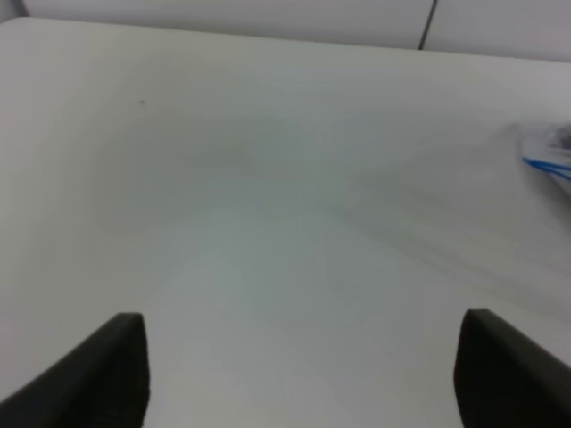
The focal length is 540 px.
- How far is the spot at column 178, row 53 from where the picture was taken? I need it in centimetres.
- 51.4 cm
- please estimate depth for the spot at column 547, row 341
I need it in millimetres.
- 356 mm
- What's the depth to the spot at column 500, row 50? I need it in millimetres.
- 577 mm
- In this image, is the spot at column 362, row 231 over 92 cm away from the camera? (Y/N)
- N
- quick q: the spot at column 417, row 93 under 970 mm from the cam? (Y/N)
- Y
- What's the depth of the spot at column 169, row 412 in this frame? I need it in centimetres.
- 32.4 cm
